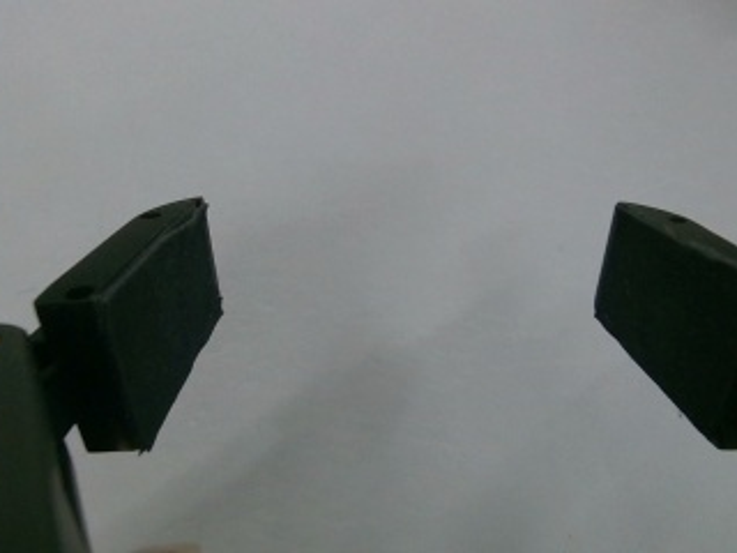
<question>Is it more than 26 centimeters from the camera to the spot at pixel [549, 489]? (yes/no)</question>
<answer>No</answer>
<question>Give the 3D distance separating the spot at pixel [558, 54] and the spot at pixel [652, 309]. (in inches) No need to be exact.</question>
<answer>7 inches</answer>
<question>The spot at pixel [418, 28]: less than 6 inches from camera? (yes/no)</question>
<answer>No</answer>
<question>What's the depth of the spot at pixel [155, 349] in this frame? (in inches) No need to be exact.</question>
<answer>3 inches</answer>
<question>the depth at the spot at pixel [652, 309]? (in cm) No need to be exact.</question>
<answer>9 centimeters</answer>
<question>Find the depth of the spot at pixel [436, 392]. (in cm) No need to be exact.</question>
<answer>14 centimeters</answer>
